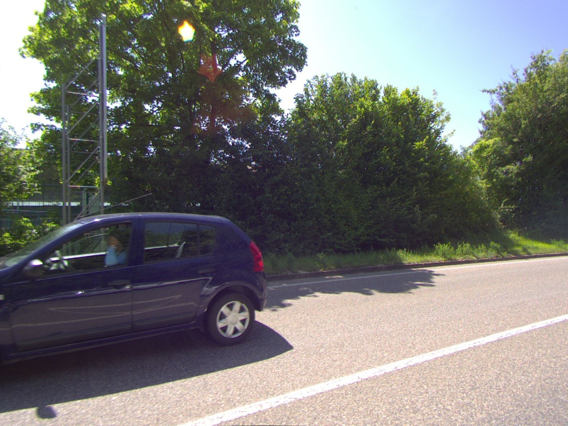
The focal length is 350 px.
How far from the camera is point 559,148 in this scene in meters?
21.6

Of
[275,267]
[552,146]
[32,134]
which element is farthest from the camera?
[552,146]

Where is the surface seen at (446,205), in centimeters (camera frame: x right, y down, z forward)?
(877, -37, 1951)

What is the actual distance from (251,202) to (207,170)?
1850mm

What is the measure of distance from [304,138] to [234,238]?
28.1 ft

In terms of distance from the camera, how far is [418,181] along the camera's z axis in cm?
1522

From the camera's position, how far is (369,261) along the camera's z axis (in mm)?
9971

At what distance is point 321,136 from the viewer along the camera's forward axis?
47.2 ft

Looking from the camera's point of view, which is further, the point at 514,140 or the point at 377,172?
the point at 514,140

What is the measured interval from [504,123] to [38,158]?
79.3ft

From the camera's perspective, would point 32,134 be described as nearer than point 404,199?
Yes

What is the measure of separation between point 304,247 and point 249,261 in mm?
911

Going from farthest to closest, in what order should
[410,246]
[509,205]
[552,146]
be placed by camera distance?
[509,205], [552,146], [410,246]

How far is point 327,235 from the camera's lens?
1322cm

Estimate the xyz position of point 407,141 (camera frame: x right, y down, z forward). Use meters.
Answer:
(5.60, -3.15, 16.35)

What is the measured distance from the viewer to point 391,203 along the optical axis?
14696 millimetres

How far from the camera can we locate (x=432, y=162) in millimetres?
15634

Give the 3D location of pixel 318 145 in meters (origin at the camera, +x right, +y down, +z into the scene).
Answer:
(1.41, -2.68, 14.52)

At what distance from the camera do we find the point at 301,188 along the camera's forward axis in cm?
1329

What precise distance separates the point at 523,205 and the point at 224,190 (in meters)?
20.1

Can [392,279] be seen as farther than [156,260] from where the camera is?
Yes

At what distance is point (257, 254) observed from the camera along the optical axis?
4.35 m

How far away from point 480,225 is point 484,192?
1.87m
